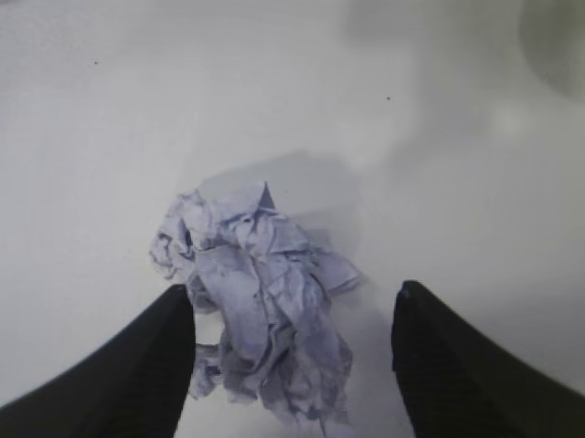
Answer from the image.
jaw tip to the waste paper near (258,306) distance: 0.9 cm.
